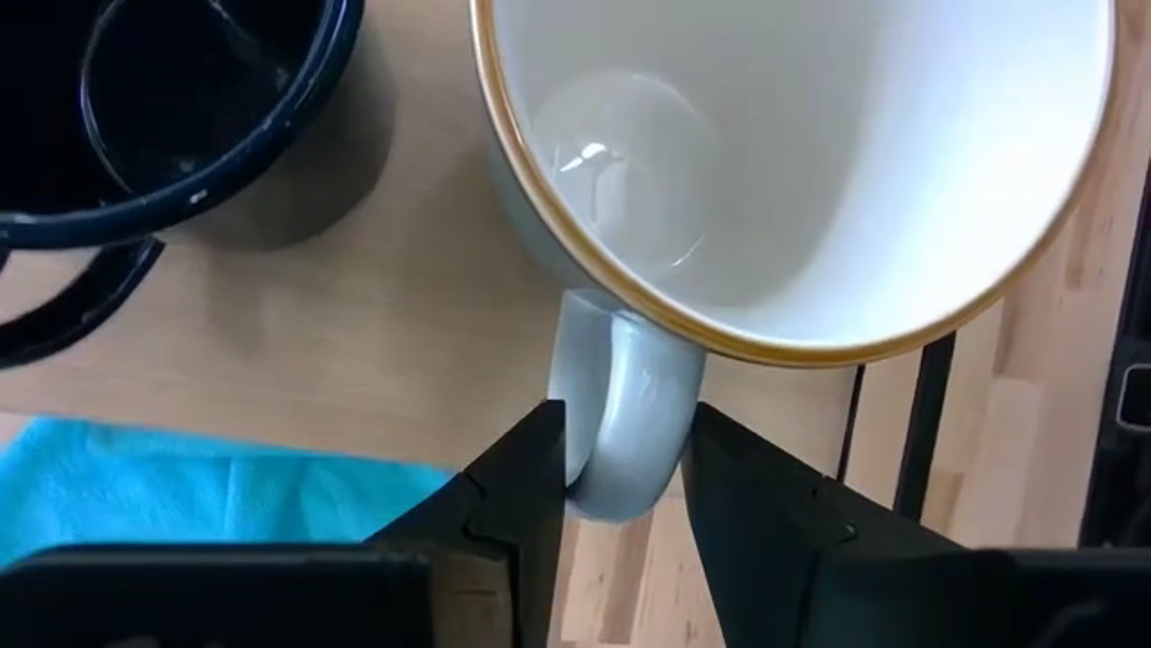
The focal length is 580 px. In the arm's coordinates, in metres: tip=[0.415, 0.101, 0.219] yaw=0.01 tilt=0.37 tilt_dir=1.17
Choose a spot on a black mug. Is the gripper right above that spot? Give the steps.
Black mug: at (171, 108)
Where the gripper would land: (633, 430)
Error right in the image ≈ -0.118 m
Error up in the image ≈ 0.083 m
Image right, in the arm's axes = (cos(yaw), sin(yaw)) = (cos(0.01), sin(0.01)) = (1.000, 0.010)
Image up, in the arm's axes = (-sin(yaw), cos(yaw)) = (-0.010, 1.000)
Move = error right × image right + error up × image up = -0.118 × (1.000, 0.010) + 0.083 × (-0.010, 1.000) = (-0.119, 0.082) m
New position = tip + move = (0.415, 0.101) + (-0.119, 0.082) = (0.296, 0.183) m
Length of the move = √((-0.119)² + 0.082²) = 0.145 m
Lined up (within 0.02 m)? 0.145 ≥ 0.02, so no
